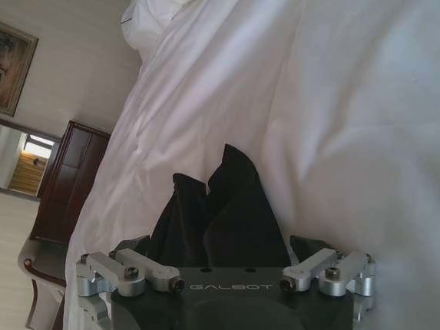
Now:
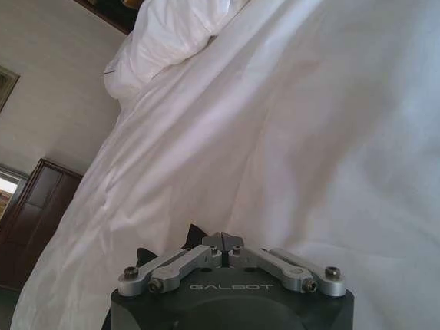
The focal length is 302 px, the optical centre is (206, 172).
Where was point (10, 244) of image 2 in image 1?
[53, 203]
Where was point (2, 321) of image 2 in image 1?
[57, 270]
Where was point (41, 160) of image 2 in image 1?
[71, 122]
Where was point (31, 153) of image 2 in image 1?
[61, 116]
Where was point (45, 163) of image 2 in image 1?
[75, 124]
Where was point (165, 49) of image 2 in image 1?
out of view
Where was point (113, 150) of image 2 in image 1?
[139, 98]
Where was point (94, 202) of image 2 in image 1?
[127, 149]
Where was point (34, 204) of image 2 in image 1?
[70, 165]
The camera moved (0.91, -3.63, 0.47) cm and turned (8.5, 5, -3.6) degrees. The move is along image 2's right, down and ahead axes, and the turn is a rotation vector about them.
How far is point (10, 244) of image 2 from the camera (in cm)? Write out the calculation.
Same point in image 1: (53, 203)
Lens distortion: small
With the camera's turn undone = (53, 203) rotated by (-8.5, -5, 3.6) degrees = (10, 241)
Disparity in y = 241 - 244 = -3 px, too small to triangulate
Depth ~ 255.3 cm
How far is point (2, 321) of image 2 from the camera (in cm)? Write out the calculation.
Same point in image 1: (57, 270)
Lens distortion: small
With the camera's turn undone = (57, 270) rotated by (-8.5, -5, 3.6) degrees = (4, 317)
Disparity in y = 317 - 321 = -4 px, too small to triangulate
Depth ~ 242.3 cm
